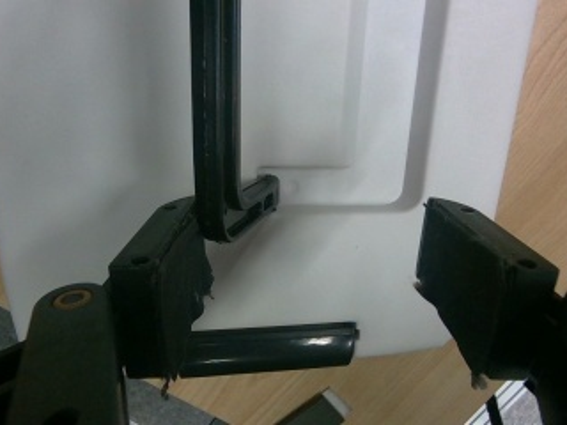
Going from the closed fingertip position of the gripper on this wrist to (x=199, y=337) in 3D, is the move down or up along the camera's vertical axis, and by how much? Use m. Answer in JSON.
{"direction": "down", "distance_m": 0.039}

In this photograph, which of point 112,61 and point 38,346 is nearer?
point 38,346

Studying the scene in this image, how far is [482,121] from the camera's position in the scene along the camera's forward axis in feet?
0.442

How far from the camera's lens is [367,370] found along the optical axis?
0.625 ft

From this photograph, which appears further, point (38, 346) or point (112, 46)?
point (112, 46)

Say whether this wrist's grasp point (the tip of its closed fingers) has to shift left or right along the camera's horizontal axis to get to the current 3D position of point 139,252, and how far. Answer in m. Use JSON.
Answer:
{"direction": "left", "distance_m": 0.036}

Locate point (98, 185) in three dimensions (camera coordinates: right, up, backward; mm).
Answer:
(-59, 9, -122)

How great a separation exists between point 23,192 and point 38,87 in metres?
0.032

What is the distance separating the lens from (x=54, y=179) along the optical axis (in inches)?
4.68

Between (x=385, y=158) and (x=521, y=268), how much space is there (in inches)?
2.91

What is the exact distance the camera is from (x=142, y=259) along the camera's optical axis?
0.072 m

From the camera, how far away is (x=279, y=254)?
0.455 ft

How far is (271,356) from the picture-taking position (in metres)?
0.145

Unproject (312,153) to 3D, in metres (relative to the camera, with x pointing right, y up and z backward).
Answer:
(0.010, 0.020, -0.133)

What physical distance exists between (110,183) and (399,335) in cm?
12.1

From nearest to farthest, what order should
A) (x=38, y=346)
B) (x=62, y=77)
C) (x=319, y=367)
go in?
(x=38, y=346)
(x=62, y=77)
(x=319, y=367)

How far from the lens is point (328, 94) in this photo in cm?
12.9

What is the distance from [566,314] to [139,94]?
0.119 m

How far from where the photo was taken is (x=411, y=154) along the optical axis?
0.450ft

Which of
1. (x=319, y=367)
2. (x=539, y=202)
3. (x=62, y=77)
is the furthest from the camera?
(x=539, y=202)

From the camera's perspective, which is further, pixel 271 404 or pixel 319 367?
pixel 271 404

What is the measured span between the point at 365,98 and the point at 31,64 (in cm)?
10.3

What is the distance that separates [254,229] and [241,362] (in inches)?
2.01

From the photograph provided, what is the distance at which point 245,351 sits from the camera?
0.143m

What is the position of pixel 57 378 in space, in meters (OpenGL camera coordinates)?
(-0.032, -0.024, -0.054)

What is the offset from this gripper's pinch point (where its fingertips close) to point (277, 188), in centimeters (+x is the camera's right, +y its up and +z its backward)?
(-1.0, 1.6, -1.7)

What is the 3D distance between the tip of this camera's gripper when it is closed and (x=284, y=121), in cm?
4.2
